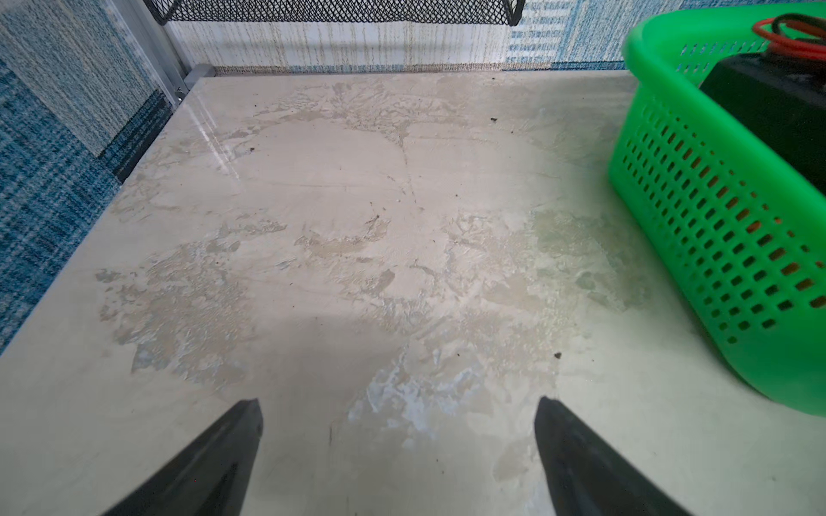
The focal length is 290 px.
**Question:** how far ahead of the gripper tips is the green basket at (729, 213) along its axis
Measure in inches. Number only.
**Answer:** 3.1

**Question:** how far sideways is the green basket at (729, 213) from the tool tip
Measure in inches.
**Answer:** right: 6.7

